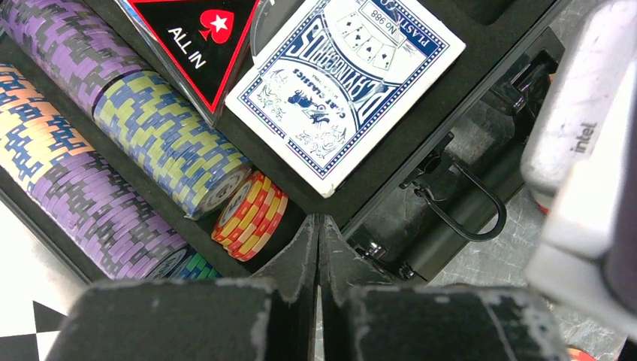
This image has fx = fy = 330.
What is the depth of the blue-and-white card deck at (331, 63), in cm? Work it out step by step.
Real size: about 6.5 cm
Edge pixels: (286, 22), (396, 122)
Apparent size = sqrt((396 - 286)^2 + (122 - 22)^2) = 149 px
Distance = focal length * real size / apparent size = 330 * 6.5 / 149 = 14.4 cm
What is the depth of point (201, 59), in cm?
14.5
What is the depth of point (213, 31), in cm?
14.4
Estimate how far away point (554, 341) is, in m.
0.03
